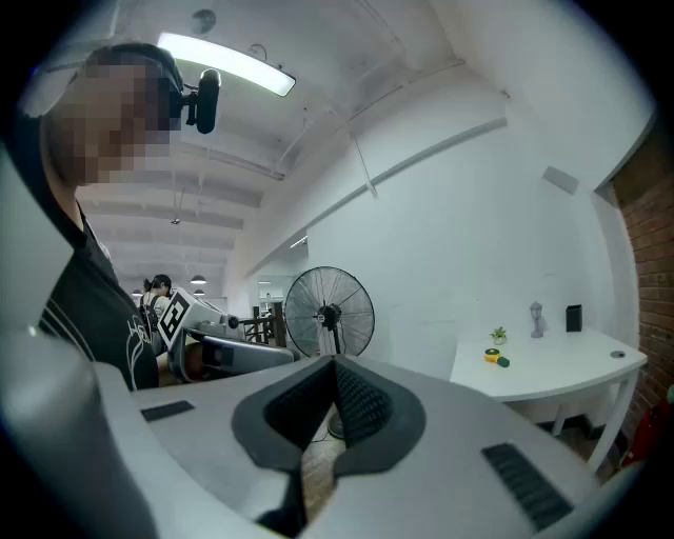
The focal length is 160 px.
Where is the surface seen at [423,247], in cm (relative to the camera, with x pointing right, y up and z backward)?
(60.4, 17.0, -102.3)

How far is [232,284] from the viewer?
470.3 centimetres

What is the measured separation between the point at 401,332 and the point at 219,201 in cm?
411.4

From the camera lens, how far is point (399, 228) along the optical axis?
1150 mm

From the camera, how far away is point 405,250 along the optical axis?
111.4cm

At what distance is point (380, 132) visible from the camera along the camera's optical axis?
3.921ft

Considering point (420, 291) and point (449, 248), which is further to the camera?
point (420, 291)

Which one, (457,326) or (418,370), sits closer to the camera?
(457,326)

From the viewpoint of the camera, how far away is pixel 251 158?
6.096 ft

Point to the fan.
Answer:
(329,313)

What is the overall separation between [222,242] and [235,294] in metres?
1.712

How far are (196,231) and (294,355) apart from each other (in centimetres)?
531.2

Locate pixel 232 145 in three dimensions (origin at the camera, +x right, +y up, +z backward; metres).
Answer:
(-1.444, 1.743, -1.605)

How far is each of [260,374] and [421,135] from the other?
160.3 centimetres

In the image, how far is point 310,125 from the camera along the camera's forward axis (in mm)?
1486

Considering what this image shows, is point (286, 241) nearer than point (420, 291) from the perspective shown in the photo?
No

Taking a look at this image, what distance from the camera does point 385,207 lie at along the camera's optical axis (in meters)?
1.234

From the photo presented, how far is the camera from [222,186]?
2.556 m
